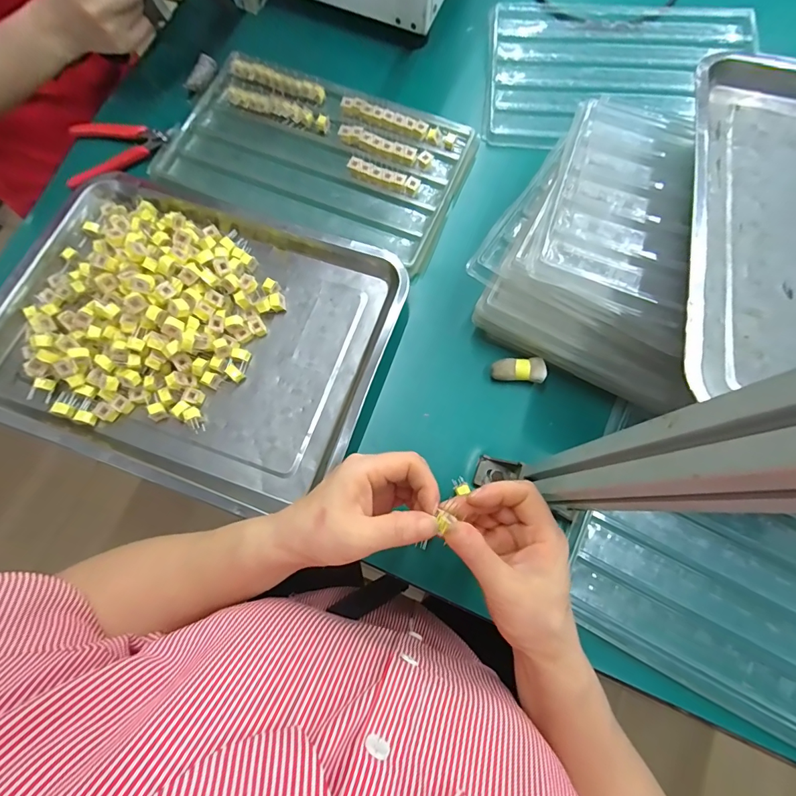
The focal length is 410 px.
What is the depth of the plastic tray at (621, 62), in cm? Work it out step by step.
Opposite edges: (489, 42), (758, 50)
Actual size across the line of sight: about 32.8 cm
Apparent size = sqrt((758 - 489)^2 + (50 - 42)^2) = 269 px
Distance = focal length * actual size / apparent size = 410 * 32.8 / 269 = 50.0 cm
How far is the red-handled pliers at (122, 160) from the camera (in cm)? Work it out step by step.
Opposite edges: (71, 177), (166, 141)
Actual size across the line of sight: about 11.8 cm
Apparent size = sqrt((166 - 71)^2 + (177 - 141)^2) = 102 px
Distance = focal length * actual size / apparent size = 410 * 11.8 / 102 = 47.4 cm
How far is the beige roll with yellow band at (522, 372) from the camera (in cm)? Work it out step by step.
Opposite edges: (490, 370), (547, 370)
Actual size across the line of sight: about 5.5 cm
Apparent size = 547 - 490 = 57 px
Distance = focal length * actual size / apparent size = 410 * 5.5 / 57 = 39.6 cm
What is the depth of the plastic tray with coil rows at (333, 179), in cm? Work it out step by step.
Opposite edges: (194, 107), (451, 207)
Actual size across the line of sight: about 32.1 cm
Apparent size = sqrt((451 - 194)^2 + (207 - 107)^2) = 276 px
Distance = focal length * actual size / apparent size = 410 * 32.1 / 276 = 47.7 cm
